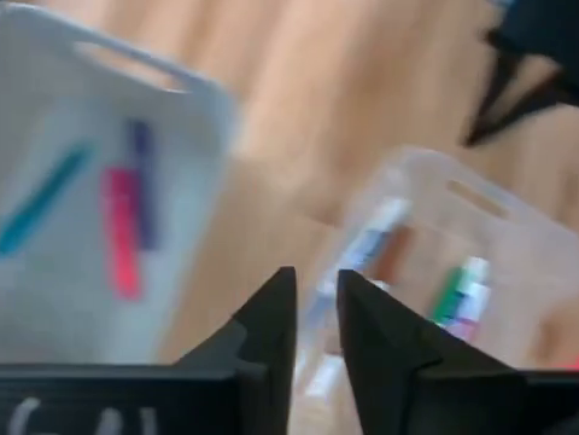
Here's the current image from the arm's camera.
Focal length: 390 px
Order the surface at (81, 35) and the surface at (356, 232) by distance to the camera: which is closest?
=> the surface at (81, 35)
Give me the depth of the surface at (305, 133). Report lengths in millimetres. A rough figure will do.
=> 290 millimetres
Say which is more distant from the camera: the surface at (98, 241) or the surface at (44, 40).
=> the surface at (98, 241)
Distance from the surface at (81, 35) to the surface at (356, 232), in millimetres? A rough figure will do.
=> 208 millimetres
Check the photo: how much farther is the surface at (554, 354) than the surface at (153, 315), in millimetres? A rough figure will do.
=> 47 millimetres
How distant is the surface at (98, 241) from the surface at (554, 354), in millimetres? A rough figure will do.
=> 351 millimetres
